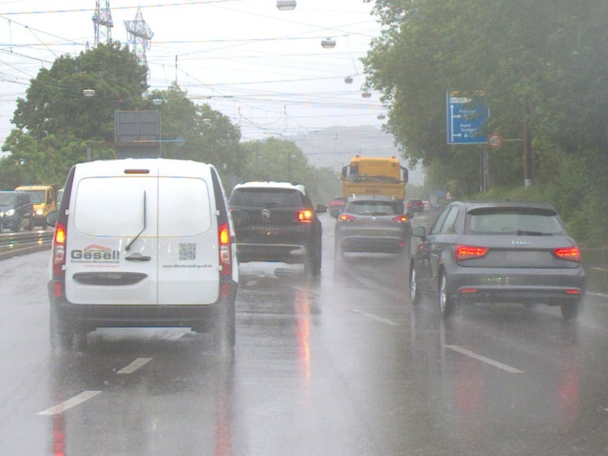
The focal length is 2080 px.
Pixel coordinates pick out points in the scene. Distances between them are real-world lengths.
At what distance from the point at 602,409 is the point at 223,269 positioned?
6710mm

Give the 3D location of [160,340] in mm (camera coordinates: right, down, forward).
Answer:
(-1281, 1001, 18536)

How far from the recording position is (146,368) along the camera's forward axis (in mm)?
18371

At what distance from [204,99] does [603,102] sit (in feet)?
105

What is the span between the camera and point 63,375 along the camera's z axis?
18.5m

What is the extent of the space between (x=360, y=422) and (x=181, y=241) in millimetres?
5316

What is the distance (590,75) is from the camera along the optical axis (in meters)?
49.7

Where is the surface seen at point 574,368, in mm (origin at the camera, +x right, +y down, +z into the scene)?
(3066, 1587, 23717)

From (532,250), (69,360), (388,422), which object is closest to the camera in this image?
(388,422)

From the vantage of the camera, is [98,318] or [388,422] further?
[98,318]

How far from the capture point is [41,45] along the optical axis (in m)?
18.2

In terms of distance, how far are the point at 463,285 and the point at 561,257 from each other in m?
1.28

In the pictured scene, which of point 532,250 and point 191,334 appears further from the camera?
point 532,250

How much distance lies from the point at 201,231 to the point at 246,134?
94 centimetres

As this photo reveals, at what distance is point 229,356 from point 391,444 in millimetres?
5855

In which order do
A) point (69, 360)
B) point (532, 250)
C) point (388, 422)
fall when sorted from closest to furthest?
1. point (388, 422)
2. point (69, 360)
3. point (532, 250)

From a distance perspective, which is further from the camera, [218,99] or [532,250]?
[532,250]

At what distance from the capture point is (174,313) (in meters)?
18.5

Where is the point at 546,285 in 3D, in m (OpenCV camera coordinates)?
(2.75, 0.64, 23.60)

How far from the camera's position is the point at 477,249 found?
933 inches

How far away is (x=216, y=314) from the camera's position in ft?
60.8

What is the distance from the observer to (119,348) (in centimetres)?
1851

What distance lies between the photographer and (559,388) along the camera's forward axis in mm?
23652
